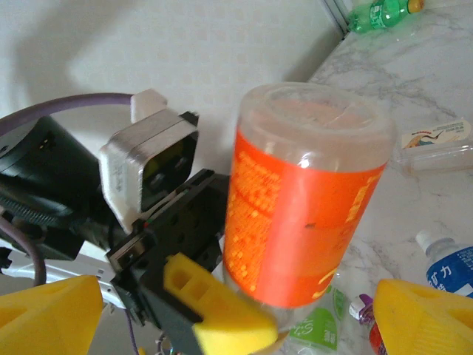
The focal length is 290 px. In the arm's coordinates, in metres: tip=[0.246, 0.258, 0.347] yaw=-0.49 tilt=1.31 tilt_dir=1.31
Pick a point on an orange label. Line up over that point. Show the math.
Orange label: pixel (302, 200)
Going straight down, the gripper lands: below the image
Error right in the image ~ 0.029 m
Error up in the image ~ 0.022 m
Image right, in the arm's axes = (cos(yaw), sin(yaw)) = (cos(-0.49), sin(-0.49)) = (0.882, -0.471)
Image up, in the arm's axes = (-sin(yaw), cos(yaw)) = (0.471, 0.882)
Move = error right * image right + error up * image up = 0.029 * (0.882, -0.471) + 0.022 * (0.471, 0.882) = (0.036, 0.006) m
Target = tip + move = (0.246, 0.258) + (0.036, 0.006) = (0.282, 0.264) m
Distance to move = sqrt(0.036**2 + 0.006**2) = 0.036 m
Already lined up (within 0.02 m)? 0.036 >= 0.02, so no
